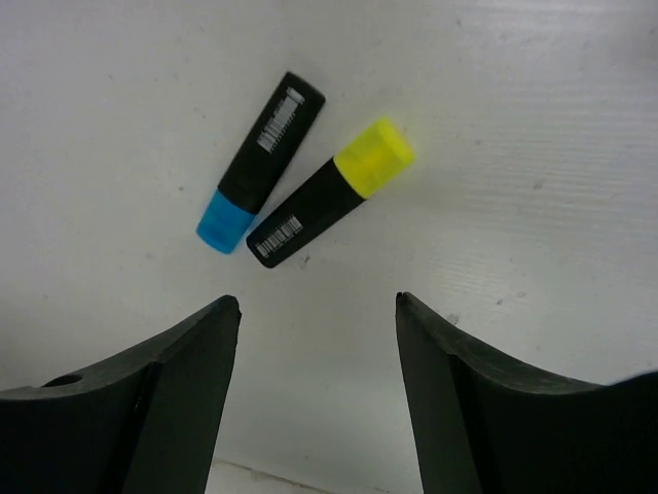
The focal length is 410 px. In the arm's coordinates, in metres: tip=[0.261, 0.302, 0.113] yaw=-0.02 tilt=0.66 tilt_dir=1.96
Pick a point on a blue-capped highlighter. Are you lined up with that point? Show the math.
Blue-capped highlighter: at (258, 164)
Spot straight below the gripper: (365, 245)
Offset right in the image ≈ -0.053 m
Offset up in the image ≈ 0.045 m
Image right, in the arm's axes = (cos(yaw), sin(yaw)) = (cos(-0.02), sin(-0.02)) = (1.000, -0.020)
Image up, in the arm's axes = (-sin(yaw), cos(yaw)) = (0.020, 1.000)
Move = offset right × image right + offset up × image up = -0.053 × (1.000, -0.020) + 0.045 × (0.020, 1.000) = (-0.052, 0.046) m
New position = tip + move = (0.261, 0.302) + (-0.052, 0.046) = (0.209, 0.348) m
Distance to move = √((-0.052)² + 0.046²) = 0.069 m
Lined up (within 0.02 m)? 0.069 ≥ 0.02, so no
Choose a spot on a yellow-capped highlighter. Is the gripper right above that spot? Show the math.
Yellow-capped highlighter: at (329, 193)
Spot straight below the gripper: (365, 245)
Offset right in the image ≈ -0.016 m
Offset up in the image ≈ 0.031 m
Image right, in the arm's axes = (cos(yaw), sin(yaw)) = (cos(-0.02), sin(-0.02)) = (1.000, -0.020)
Image up, in the arm's axes = (-sin(yaw), cos(yaw)) = (0.020, 1.000)
Move = offset right × image right + offset up × image up = -0.016 × (1.000, -0.020) + 0.031 × (0.020, 1.000) = (-0.015, 0.031) m
New position = tip + move = (0.261, 0.302) + (-0.015, 0.031) = (0.246, 0.333) m
Distance to move = √((-0.015)² + 0.031²) = 0.034 m
Lined up (within 0.02 m)? 0.034 ≥ 0.02, so no
